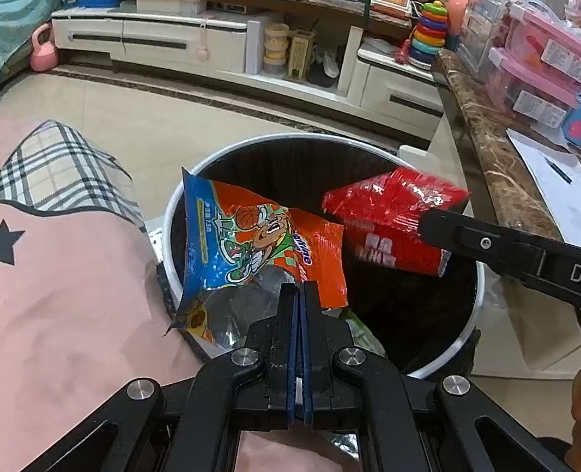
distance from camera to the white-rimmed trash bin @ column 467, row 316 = 17 cm
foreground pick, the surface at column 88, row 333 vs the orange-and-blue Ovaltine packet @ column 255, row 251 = the orange-and-blue Ovaltine packet @ column 255, row 251
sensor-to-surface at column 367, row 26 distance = 94 cm
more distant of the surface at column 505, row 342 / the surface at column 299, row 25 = the surface at column 299, row 25
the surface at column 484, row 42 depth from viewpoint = 54 cm
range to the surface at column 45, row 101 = 112 cm
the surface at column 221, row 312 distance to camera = 13 cm
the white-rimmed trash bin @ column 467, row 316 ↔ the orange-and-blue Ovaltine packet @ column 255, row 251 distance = 12 cm
